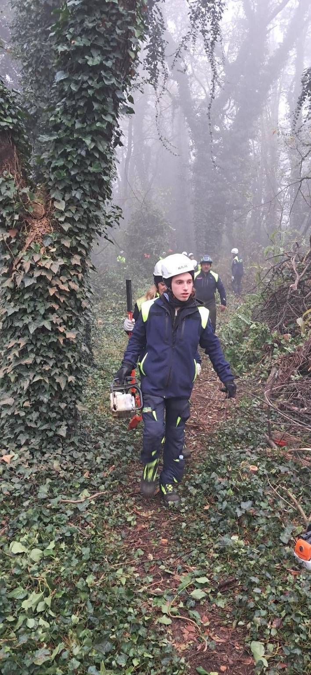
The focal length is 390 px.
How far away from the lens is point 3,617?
2346 millimetres

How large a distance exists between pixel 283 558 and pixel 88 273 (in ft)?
10.6

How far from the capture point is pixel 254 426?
4867 millimetres

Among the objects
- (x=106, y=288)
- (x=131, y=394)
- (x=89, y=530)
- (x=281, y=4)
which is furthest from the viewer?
(x=281, y=4)

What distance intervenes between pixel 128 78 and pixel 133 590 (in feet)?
15.8

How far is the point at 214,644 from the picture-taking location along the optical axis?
2434mm

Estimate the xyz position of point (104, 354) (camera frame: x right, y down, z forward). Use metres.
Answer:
(-1.14, 0.38, 8.88)

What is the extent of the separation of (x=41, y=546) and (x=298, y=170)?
2623 cm

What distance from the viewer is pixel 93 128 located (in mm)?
3840

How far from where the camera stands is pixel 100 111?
3867 mm

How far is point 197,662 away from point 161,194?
3128 centimetres

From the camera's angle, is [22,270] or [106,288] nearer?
[22,270]

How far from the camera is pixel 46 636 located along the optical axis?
228cm

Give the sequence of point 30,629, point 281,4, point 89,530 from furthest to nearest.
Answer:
point 281,4 → point 89,530 → point 30,629

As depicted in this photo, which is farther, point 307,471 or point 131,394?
point 131,394

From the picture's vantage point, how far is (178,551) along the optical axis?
324 cm

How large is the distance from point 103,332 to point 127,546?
804 centimetres

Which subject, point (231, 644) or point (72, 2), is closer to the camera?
point (231, 644)

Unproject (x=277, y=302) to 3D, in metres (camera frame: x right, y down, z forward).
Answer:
(2.34, -0.68, 7.54)

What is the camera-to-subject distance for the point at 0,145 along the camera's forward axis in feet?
12.4

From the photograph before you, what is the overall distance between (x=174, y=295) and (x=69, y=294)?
111 cm

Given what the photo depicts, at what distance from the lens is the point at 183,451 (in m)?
4.81

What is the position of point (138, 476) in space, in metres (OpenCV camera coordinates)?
(-0.18, 1.50, 4.27)
